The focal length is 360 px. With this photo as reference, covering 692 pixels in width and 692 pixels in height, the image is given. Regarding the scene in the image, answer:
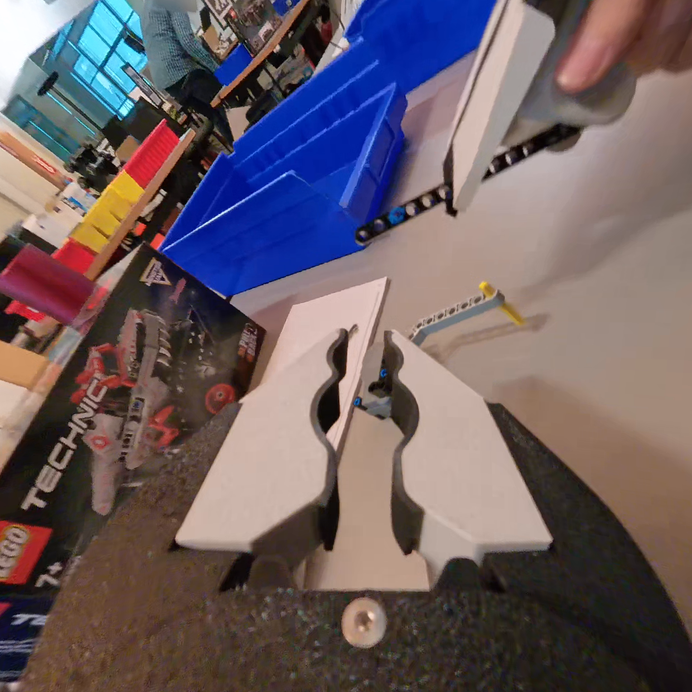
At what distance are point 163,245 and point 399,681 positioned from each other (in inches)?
21.44

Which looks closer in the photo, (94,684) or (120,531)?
(94,684)

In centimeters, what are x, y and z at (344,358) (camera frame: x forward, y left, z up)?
(13.2, 0.0, -0.5)

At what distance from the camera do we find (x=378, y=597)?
0.050 meters

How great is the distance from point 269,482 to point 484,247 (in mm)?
251

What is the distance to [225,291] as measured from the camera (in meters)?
0.538

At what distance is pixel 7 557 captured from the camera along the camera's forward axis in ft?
0.689

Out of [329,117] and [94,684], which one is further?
[329,117]

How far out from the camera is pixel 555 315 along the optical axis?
0.204m

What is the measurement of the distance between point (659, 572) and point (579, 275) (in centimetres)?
15.3

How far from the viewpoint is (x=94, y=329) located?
282 millimetres

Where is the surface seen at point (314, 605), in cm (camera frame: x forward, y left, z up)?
(4.9, 0.4, -3.7)

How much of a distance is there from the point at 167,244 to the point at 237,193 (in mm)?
149

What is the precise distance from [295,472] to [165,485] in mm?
26

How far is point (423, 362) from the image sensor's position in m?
0.112

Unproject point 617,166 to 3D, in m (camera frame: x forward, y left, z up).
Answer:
(0.234, -0.176, 0.114)

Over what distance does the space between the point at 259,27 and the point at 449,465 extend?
3544mm

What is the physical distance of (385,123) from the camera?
39.6cm

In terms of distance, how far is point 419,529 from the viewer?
0.067 metres

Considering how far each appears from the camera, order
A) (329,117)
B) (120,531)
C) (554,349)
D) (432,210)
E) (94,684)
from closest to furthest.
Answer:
(94,684) < (120,531) < (554,349) < (432,210) < (329,117)

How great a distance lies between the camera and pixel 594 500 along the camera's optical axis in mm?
67

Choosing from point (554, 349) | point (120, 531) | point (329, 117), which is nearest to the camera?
point (120, 531)

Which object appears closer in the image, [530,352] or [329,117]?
[530,352]
